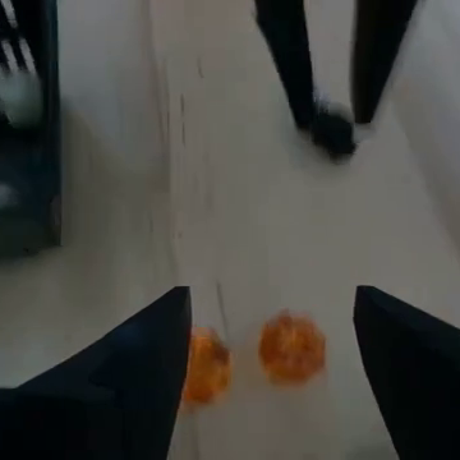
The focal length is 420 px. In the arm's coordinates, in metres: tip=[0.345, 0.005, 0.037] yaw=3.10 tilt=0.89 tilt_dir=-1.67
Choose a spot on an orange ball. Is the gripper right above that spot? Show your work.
Orange ball: at (291, 344)
Spot straight below the gripper: (253, 346)
Offset right in the picture ≈ 0.013 m
Offset up in the picture ≈ 0.001 m
Picture right, in the arm's axes = (cos(yaw), sin(yaw)) = (cos(3.10), sin(3.10)) = (-0.999, 0.042)
Picture up, in the arm's axes = (-sin(yaw), cos(yaw)) = (-0.042, -0.999)
Move = offset right × picture right + offset up × picture up = 0.013 × (-0.999, 0.042) + 0.001 × (-0.042, -0.999) = (-0.013, 0.000) m
Goal = tip + move = (0.345, 0.005) + (-0.013, 0.000) = (0.332, 0.005) m
Distance to move = √((-0.013)² + 0.000²) = 0.013 m
Lined up (within 0.02 m)? 0.013 < 0.02, so yes
